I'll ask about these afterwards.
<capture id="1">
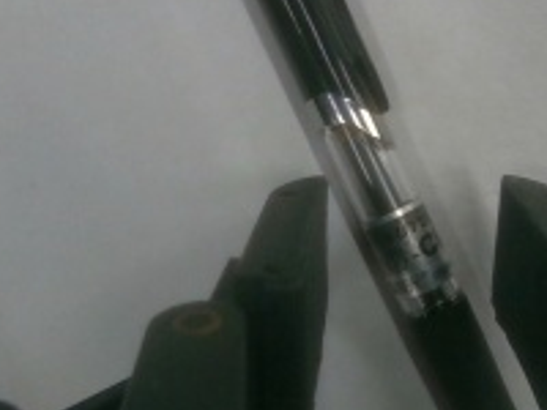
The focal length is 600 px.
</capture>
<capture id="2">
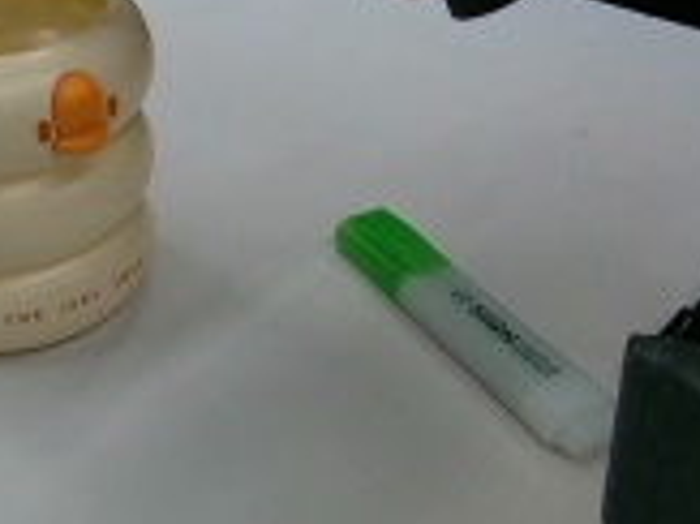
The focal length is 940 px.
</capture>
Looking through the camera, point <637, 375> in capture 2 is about 9.7 centimetres away.
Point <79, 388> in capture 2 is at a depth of 28.0 centimetres.
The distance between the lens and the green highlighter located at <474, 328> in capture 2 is 30.8 centimetres.
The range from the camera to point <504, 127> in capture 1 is 11.1 centimetres.
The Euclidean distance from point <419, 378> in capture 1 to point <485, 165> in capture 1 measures 4.3 centimetres.
